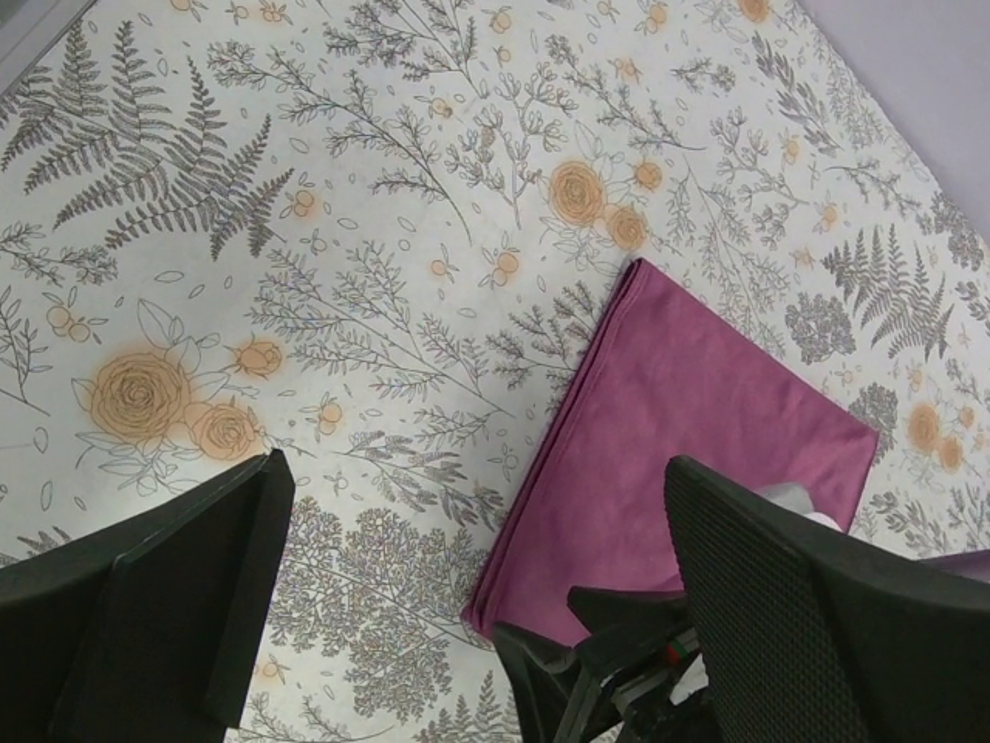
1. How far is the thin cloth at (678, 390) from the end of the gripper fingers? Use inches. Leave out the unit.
12.1
